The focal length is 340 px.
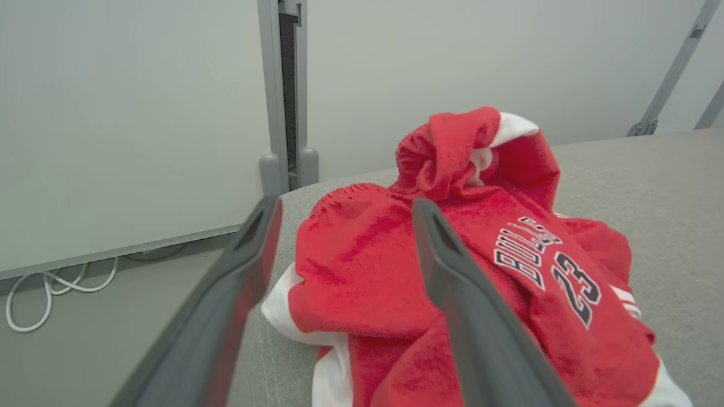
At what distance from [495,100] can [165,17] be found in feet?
2.17

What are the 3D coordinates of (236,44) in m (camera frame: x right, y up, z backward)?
(-0.195, 0.247, -0.495)

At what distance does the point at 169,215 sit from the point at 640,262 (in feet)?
2.29

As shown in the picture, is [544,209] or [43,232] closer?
[544,209]

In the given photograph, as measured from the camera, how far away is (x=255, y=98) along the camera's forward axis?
0.56 meters

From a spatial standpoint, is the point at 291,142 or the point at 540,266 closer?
the point at 540,266

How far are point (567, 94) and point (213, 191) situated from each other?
0.87 metres

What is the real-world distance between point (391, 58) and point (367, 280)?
20.37 inches

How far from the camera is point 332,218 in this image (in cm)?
23.1

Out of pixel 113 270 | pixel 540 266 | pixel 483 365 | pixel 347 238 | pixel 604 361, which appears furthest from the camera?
pixel 113 270

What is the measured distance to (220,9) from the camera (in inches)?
18.06

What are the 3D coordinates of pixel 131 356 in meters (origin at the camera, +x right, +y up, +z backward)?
(-0.392, -0.261, -0.547)

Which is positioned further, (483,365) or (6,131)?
(6,131)

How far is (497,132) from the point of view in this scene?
0.19 meters

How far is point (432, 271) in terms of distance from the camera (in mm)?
87

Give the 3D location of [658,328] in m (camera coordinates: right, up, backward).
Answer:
(0.207, -0.088, -0.233)

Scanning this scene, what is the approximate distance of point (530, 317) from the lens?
0.533 ft

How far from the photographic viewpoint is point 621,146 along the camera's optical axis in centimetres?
50.8

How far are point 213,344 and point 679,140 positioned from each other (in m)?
0.76

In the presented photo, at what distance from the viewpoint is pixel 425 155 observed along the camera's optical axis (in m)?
0.20

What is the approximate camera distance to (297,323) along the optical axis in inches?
7.15

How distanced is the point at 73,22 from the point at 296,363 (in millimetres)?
514

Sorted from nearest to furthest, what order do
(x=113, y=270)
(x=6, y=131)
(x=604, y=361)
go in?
(x=604, y=361) < (x=6, y=131) < (x=113, y=270)
